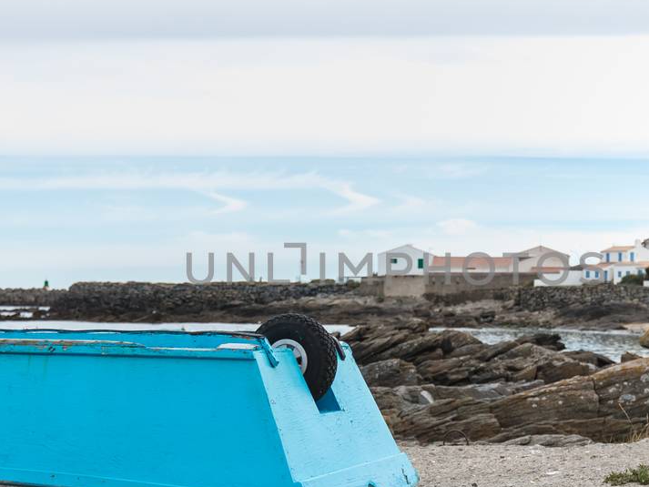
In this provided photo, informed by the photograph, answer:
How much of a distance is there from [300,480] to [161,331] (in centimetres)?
182

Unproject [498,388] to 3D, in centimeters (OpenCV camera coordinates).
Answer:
(254, 212, 1585)

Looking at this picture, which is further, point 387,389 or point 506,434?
point 387,389

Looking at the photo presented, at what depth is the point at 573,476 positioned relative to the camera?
679 cm

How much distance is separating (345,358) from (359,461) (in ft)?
2.33

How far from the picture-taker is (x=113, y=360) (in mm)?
6183

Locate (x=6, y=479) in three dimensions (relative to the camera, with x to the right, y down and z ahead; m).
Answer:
(-1.72, 1.29, 6.06)

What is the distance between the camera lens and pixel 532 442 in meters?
9.57

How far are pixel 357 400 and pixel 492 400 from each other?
533 cm

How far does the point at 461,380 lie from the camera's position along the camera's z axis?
1855cm

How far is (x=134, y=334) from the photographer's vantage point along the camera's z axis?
6.67 meters

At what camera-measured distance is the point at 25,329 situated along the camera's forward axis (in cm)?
715

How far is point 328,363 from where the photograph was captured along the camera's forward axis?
244 inches

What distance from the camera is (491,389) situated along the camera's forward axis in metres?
15.9

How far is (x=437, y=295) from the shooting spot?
217ft

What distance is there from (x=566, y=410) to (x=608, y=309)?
146 ft

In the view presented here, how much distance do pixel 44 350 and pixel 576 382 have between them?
255 inches

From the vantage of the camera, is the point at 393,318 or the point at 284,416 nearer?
the point at 284,416

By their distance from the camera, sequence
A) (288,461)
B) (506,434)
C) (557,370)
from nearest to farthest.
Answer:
1. (288,461)
2. (506,434)
3. (557,370)

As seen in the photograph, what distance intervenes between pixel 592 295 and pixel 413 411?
4956cm

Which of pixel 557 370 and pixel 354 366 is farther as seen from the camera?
pixel 557 370

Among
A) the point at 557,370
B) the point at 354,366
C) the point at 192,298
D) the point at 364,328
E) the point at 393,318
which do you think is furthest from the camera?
the point at 192,298

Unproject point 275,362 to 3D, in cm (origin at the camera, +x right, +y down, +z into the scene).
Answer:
(-26, 65, 593)
